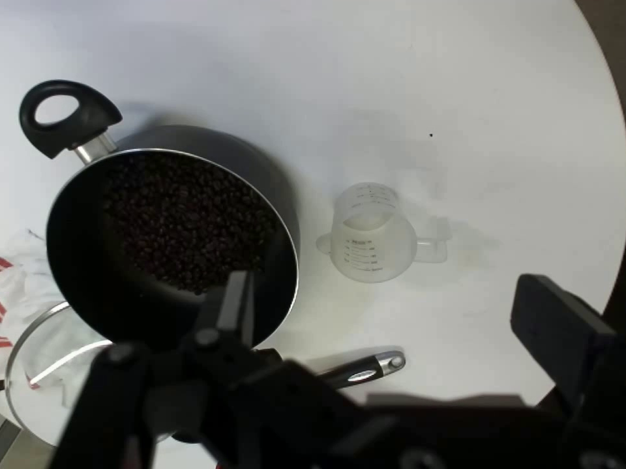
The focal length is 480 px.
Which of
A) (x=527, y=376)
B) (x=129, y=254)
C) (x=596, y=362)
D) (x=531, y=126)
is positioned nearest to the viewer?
(x=596, y=362)

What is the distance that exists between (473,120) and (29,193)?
49.4cm

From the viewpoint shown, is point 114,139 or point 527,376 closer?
point 114,139

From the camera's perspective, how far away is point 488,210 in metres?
0.536

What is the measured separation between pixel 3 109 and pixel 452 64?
458 mm

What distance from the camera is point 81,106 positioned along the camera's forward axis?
379 mm

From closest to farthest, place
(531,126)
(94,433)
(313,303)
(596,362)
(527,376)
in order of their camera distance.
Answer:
(94,433), (596,362), (531,126), (313,303), (527,376)

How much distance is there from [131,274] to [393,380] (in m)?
0.378

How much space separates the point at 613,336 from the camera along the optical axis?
4.96 inches

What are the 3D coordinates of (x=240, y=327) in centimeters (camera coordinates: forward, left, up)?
(12.4, 1.9, -2.4)

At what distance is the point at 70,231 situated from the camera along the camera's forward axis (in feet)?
1.608

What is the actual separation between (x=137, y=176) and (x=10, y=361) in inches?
14.80

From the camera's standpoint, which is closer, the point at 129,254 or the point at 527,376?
the point at 129,254

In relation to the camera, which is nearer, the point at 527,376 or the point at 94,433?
the point at 94,433

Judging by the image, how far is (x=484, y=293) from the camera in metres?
0.592

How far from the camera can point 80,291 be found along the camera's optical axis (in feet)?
1.644

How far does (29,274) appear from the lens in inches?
23.39

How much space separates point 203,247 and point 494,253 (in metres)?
0.337

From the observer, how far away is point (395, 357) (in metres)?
0.633

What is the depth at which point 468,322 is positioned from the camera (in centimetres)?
61.5

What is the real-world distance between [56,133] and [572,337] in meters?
0.395

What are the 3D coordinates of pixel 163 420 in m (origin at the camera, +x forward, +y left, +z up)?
(0.110, 0.035, -0.043)

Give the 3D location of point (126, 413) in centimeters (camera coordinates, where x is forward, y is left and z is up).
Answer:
(8.8, 3.5, -3.3)
